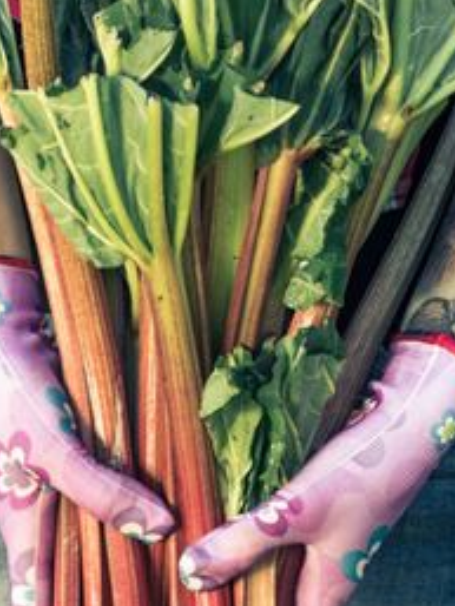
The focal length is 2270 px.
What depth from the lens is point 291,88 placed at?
1745 millimetres

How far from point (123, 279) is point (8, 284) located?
0.11 metres

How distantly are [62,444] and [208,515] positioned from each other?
0.44 feet

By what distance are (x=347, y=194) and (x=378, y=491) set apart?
0.75 ft

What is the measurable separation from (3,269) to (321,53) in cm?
30

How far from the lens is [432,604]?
1.91 meters

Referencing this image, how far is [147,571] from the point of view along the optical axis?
1775 mm

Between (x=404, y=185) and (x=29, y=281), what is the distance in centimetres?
33

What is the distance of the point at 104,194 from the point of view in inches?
65.5

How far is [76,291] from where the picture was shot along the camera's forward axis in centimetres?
176

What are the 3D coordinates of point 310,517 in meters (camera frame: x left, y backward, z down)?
(-0.06, -1.67, 0.16)

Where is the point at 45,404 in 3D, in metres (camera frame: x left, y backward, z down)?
(0.14, -1.70, 0.08)

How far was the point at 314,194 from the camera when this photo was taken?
176 cm

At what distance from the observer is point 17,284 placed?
1759mm

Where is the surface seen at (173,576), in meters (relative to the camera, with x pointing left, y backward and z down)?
(0.04, -1.76, 0.21)

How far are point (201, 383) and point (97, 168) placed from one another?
200mm

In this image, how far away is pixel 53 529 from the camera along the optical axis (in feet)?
5.80

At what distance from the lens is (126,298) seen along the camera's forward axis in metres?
1.82
